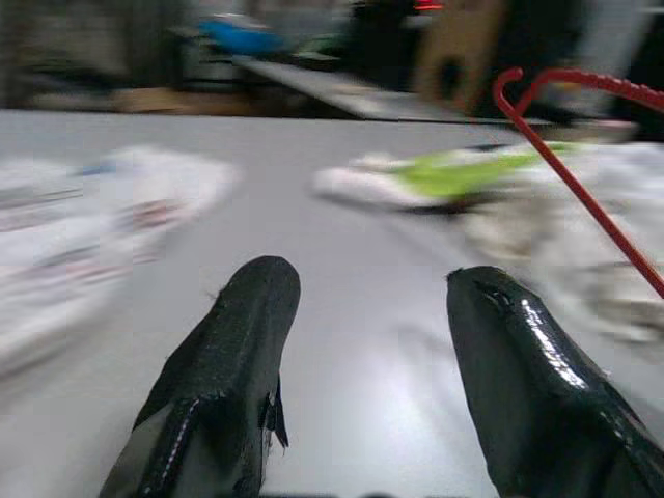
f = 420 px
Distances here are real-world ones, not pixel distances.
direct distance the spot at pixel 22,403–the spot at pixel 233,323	19.2 centimetres
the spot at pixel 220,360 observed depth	6.3 centimetres
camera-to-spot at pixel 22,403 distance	19.6 centimetres
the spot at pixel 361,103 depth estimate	94.9 centimetres
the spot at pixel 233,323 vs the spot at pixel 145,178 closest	the spot at pixel 233,323
